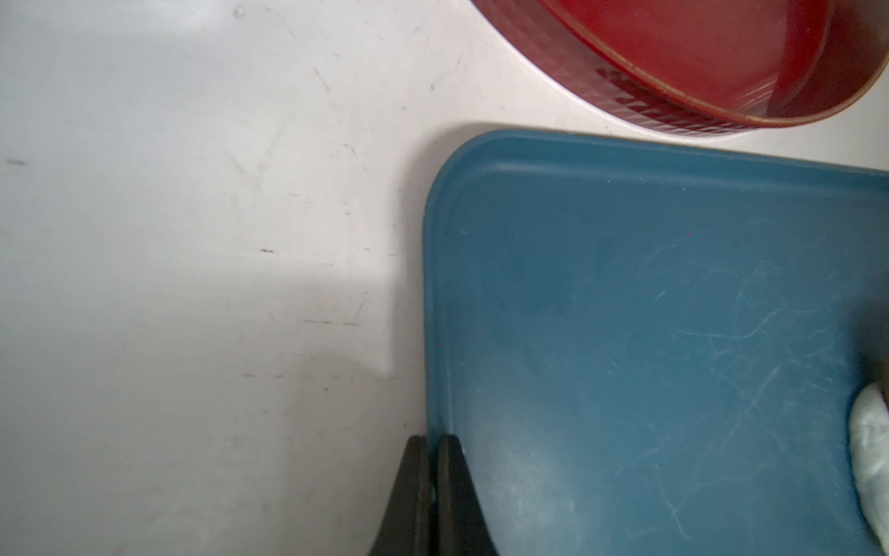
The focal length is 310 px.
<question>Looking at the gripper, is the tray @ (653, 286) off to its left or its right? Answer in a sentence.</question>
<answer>To reach the tray @ (653, 286), the hand has to go right.</answer>
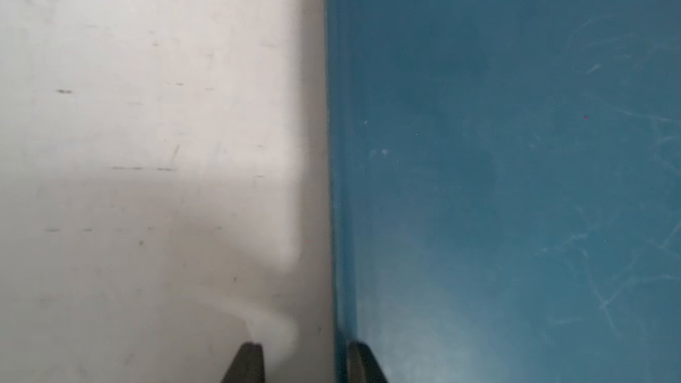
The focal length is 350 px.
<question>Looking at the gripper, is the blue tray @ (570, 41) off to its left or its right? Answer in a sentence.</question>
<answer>To reach the blue tray @ (570, 41), the hand has to go right.</answer>
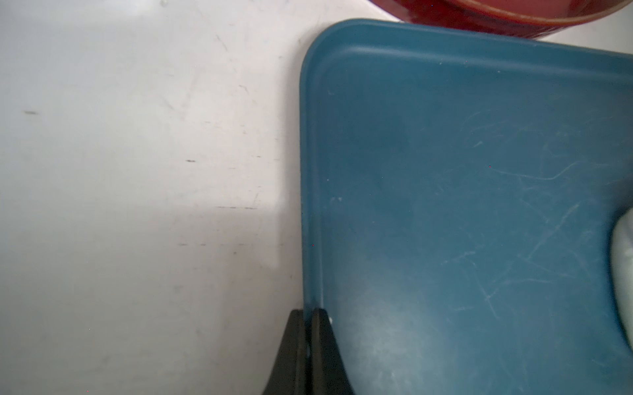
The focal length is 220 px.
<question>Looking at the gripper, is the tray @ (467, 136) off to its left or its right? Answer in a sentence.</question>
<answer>To reach the tray @ (467, 136), the hand has to go right.</answer>
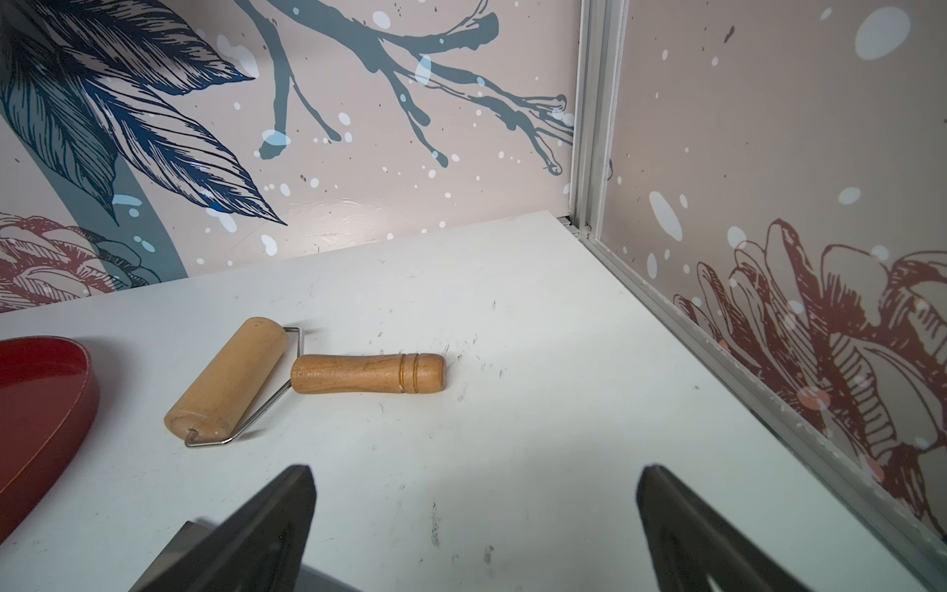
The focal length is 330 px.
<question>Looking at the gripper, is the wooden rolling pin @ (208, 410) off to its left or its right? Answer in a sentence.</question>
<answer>To reach the wooden rolling pin @ (208, 410), the hand has to go left.</answer>
